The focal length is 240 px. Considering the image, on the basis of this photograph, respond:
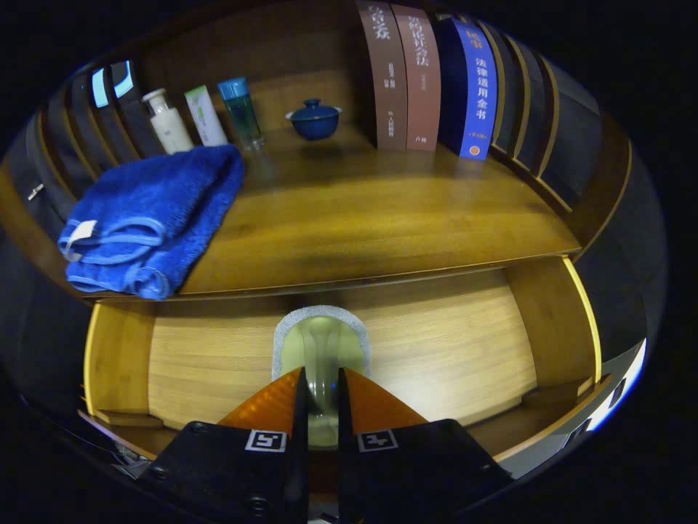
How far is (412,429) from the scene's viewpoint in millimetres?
60

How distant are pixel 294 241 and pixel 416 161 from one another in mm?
177

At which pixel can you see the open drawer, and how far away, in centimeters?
(458, 349), 21.2 centimeters

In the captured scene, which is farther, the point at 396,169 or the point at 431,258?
the point at 396,169

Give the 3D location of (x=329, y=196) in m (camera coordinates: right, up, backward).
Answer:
(-0.017, 0.065, -0.201)

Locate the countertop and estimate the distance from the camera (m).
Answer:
(378,218), 0.181 m

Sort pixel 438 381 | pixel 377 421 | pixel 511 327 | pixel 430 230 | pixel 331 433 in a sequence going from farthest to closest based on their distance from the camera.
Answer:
pixel 511 327
pixel 438 381
pixel 430 230
pixel 331 433
pixel 377 421

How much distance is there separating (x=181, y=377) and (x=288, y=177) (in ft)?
0.94

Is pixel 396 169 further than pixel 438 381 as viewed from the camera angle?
Yes

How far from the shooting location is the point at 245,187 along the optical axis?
0.22m

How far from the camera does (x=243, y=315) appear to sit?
0.797ft

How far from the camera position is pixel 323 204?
0.637 feet

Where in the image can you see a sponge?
(321,338)

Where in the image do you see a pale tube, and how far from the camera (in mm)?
(205,116), 219 mm

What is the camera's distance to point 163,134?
207mm

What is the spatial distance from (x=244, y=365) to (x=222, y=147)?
253 mm

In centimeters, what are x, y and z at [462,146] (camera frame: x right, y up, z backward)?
(14.3, 16.1, -23.5)

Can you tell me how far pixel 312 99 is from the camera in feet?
0.78

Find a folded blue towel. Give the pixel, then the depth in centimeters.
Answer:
(153, 218), 11.5 centimeters

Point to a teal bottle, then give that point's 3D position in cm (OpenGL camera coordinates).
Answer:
(239, 113), at (-13.6, 22.8, -22.9)

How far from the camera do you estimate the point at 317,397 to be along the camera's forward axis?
11.0cm

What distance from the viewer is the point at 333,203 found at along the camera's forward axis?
0.19 metres

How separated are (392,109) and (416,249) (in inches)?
7.39
